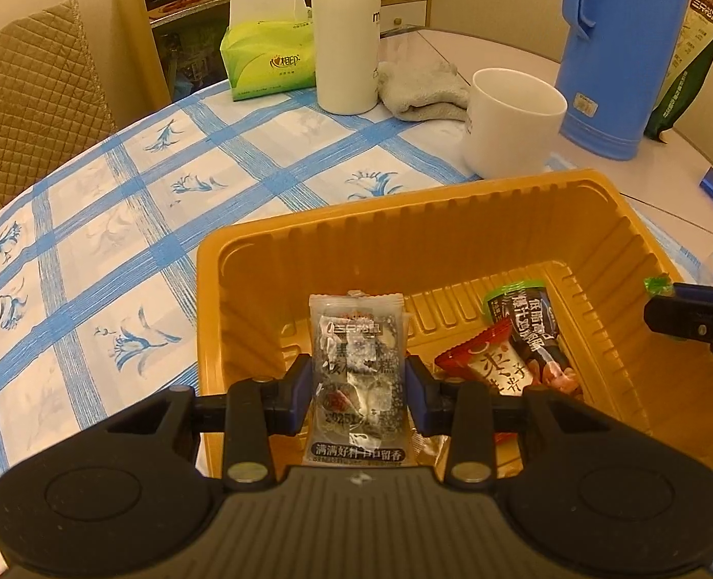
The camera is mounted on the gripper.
1. whether the spot at (341, 472) is farther from the viewer than the spot at (355, 62)
Answer in JSON.
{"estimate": false}
2. whether the spot at (73, 213) is farther from the viewer than the red packet @ (492, 365)
Answer in JSON.
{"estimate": true}
3. whether the orange plastic tray @ (421, 232) is farther from the viewer than the spot at (325, 202)
Answer in JSON.
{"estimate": false}
